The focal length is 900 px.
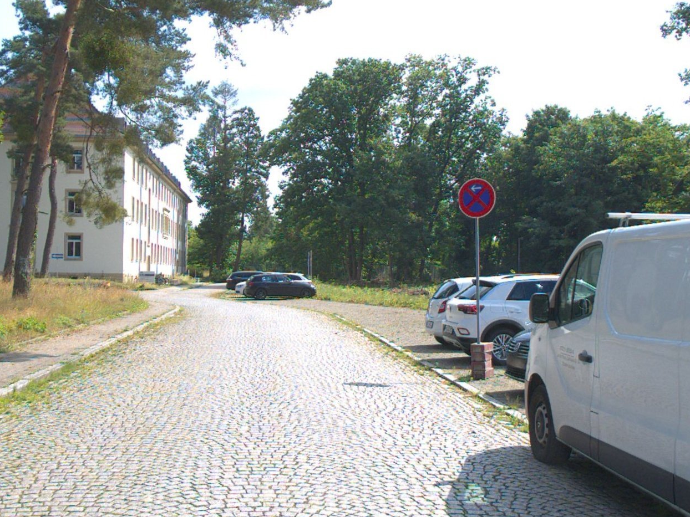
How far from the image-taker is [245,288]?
182 ft

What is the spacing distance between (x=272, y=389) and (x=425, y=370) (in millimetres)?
4302

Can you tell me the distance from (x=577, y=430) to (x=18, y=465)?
4.43 m

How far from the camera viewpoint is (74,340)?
734 inches

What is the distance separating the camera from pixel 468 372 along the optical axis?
14793 millimetres

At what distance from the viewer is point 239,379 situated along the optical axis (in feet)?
41.9

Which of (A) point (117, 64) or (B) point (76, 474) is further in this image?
(A) point (117, 64)

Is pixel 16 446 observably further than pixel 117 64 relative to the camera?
No

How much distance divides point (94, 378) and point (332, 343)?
787 centimetres

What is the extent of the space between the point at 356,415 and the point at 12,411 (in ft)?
12.8

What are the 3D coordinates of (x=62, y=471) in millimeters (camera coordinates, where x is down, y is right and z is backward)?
(1586, -2205, -6889)

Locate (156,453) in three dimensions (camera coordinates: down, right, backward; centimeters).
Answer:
(159, -161, -756)

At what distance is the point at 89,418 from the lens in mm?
9316

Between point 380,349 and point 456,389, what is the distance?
6219 millimetres

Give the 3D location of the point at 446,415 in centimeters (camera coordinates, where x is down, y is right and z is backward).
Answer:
(172, 116, -1033)

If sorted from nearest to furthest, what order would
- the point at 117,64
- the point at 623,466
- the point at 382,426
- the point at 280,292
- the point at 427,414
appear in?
1. the point at 623,466
2. the point at 382,426
3. the point at 427,414
4. the point at 117,64
5. the point at 280,292

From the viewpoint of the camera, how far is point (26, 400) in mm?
10860

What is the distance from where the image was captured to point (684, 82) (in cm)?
6930

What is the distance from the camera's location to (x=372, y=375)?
1386 centimetres

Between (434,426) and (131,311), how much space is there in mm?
22945

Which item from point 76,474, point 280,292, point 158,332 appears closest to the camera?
point 76,474

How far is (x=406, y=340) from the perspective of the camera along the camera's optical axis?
2142cm

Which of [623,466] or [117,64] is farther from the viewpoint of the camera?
[117,64]
